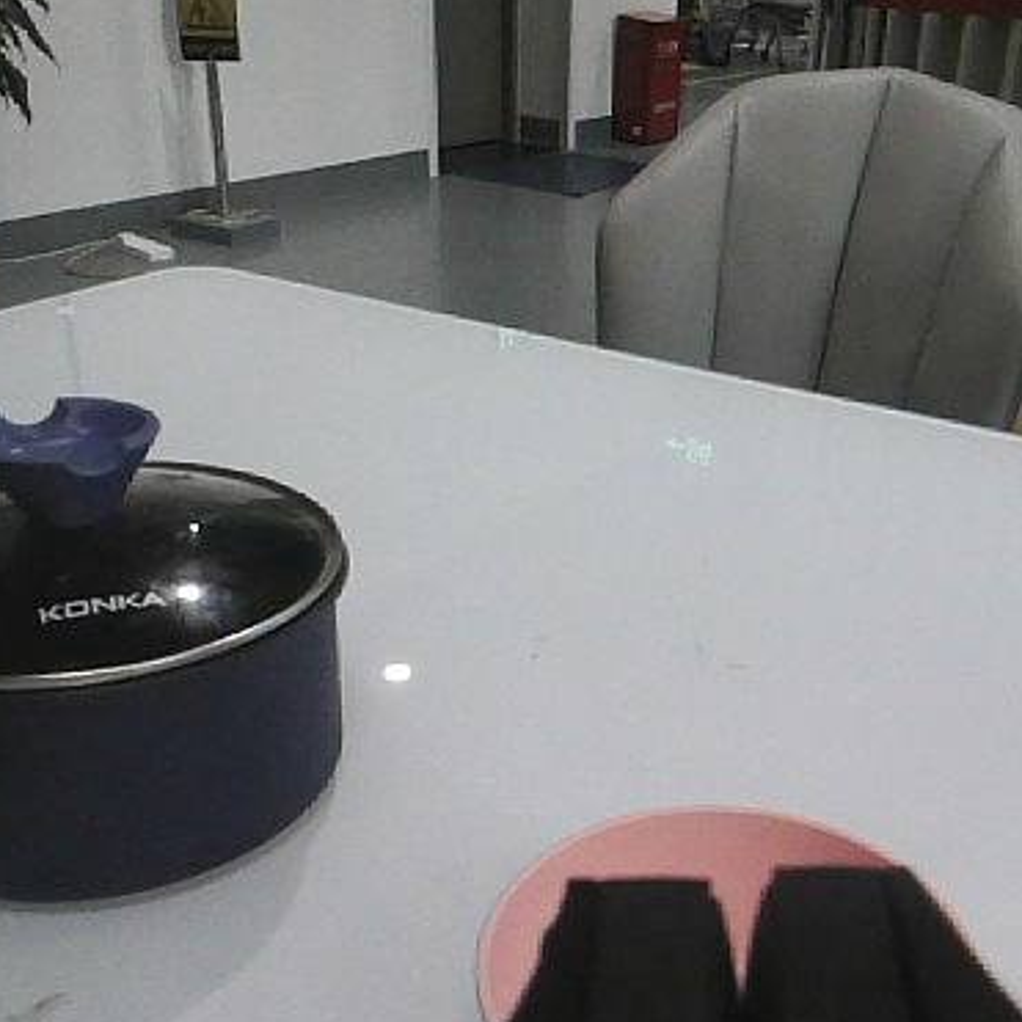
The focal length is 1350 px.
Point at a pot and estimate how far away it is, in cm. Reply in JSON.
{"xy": [89, 701], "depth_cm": 40.7}
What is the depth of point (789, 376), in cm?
149.5
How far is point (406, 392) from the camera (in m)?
0.925
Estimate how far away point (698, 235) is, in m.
1.446
